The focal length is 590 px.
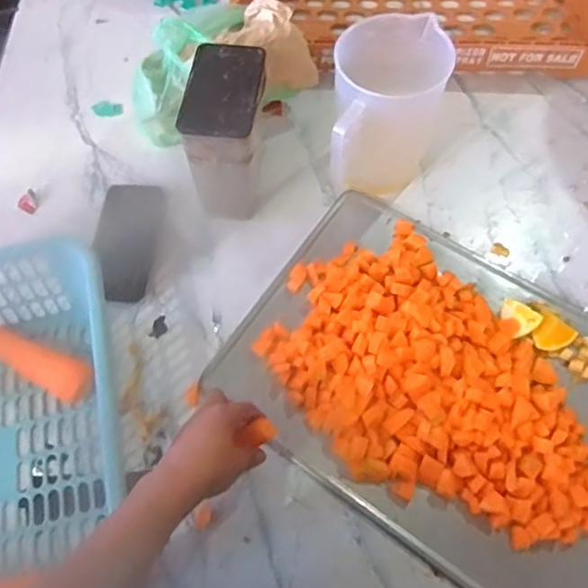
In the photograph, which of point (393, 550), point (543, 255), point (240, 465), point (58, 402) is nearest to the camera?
point (240, 465)

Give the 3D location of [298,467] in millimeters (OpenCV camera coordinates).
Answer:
(2, 180, 657)

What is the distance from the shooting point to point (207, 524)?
0.63 metres

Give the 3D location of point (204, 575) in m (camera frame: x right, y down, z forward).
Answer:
(-0.090, 0.271, 0.614)

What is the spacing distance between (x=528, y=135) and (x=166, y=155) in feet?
1.68

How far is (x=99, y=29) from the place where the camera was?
0.95 m

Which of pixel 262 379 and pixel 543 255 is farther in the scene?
pixel 543 255

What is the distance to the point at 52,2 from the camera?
38.35 inches

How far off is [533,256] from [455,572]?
0.37m

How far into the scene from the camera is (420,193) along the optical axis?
798mm

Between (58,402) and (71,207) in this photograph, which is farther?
(71,207)

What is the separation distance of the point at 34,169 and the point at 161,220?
0.732ft

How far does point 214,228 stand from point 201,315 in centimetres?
12.1

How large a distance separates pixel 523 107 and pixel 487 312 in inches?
14.06

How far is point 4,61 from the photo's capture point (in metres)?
0.94

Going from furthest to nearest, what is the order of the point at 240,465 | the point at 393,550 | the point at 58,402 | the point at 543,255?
the point at 543,255
the point at 58,402
the point at 393,550
the point at 240,465

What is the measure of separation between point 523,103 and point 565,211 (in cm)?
19.8

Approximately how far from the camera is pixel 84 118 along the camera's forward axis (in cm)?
86.9

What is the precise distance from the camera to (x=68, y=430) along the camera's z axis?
0.68 m

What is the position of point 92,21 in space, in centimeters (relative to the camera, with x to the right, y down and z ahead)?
(-34.9, -47.3, 96.0)

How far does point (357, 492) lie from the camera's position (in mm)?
643

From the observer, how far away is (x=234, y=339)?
71.5 cm

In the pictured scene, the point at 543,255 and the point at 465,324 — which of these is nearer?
the point at 465,324
